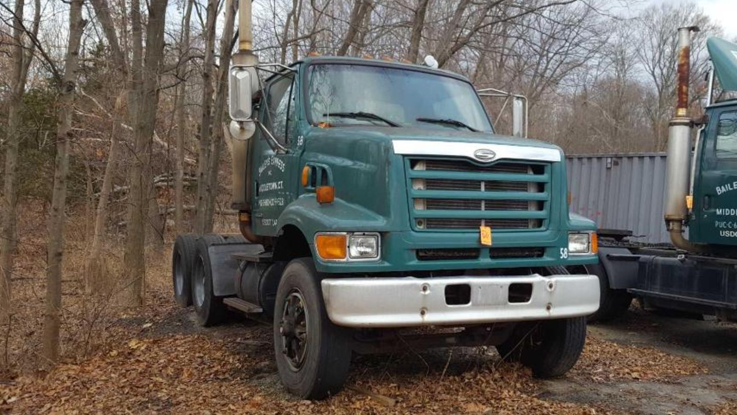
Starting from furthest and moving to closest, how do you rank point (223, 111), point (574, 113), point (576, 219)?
point (574, 113) → point (223, 111) → point (576, 219)

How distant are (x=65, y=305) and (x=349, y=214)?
6009 mm

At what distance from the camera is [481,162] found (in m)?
4.87

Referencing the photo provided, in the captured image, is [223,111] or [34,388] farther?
[223,111]

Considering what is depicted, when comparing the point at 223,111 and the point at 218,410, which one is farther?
the point at 223,111

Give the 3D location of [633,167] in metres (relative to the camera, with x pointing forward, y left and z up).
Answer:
(9.82, -3.87, 0.58)

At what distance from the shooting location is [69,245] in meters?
13.4

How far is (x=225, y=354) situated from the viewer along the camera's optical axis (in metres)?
6.61

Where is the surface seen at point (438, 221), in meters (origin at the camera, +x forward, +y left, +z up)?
(4.78, -0.49, -0.10)

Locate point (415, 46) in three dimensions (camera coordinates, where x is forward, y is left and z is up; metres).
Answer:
(15.49, -1.08, 3.66)

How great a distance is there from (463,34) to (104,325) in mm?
13590

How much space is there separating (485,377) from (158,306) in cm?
578

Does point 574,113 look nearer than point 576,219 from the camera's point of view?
No

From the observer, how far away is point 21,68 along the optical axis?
33.7ft

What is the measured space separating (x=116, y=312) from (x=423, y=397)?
193 inches

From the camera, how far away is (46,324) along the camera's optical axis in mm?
6303

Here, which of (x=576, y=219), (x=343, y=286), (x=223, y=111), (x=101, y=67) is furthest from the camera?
(x=101, y=67)

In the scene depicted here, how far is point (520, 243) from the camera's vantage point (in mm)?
4984

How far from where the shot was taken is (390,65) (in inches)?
244

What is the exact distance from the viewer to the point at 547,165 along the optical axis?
5.15 meters

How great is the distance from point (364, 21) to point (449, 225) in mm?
13766

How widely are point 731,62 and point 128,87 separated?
790cm

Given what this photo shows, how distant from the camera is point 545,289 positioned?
484 cm
